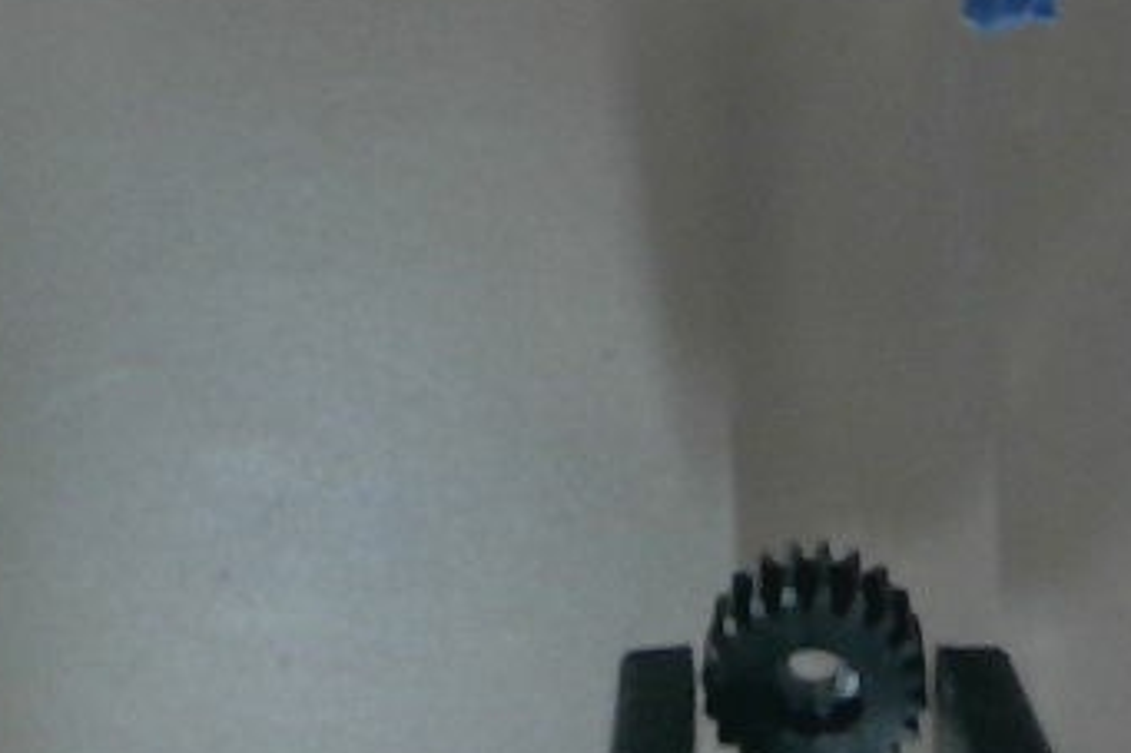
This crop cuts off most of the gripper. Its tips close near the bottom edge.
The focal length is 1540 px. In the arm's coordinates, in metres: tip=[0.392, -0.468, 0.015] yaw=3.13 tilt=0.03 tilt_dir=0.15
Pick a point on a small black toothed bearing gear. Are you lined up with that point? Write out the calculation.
Small black toothed bearing gear: pixel (814, 671)
Spot straight below the gripper: (813, 744)
Gap right in the picture ≈ 0.001 m
Gap up in the picture ≈ 0.007 m
Picture right, in the arm's axes = (cos(yaw), sin(yaw)) = (cos(3.13), sin(3.13)) = (-1.000, 0.012)
Picture up, in the arm's axes = (-sin(yaw), cos(yaw)) = (-0.012, -1.000)
Move = gap right * picture right + gap up * picture up = 0.001 * (-1.000, 0.012) + 0.007 * (-0.012, -1.000) = (-0.001, -0.007) m
Target = tip + move = (0.392, -0.468) + (-0.001, -0.007) = (0.391, -0.475) m
Length of the move = sqrt((-0.001)^2 + (-0.007)^2) = 0.007 m
Lined up (within 0.02 m)? 0.007 < 0.02, so yes
